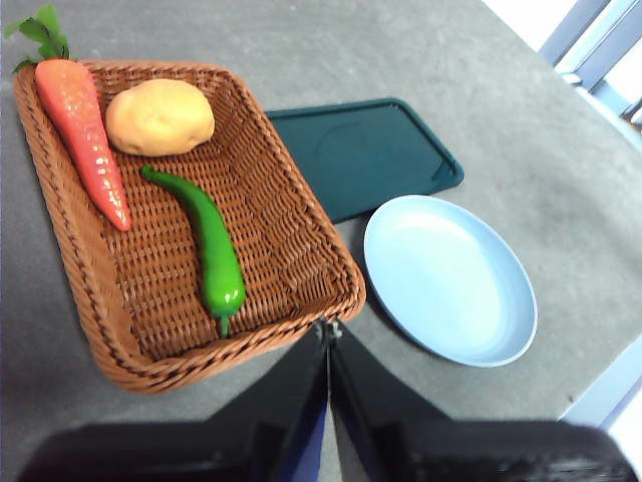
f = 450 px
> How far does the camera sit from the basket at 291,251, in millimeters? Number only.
398
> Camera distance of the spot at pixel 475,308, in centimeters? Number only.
47.6
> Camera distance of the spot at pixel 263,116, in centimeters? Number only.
43.5
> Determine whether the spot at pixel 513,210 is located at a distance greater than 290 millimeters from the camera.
yes
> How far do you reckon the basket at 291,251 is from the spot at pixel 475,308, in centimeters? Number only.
21.1
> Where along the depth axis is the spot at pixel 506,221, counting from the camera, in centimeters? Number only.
59.0
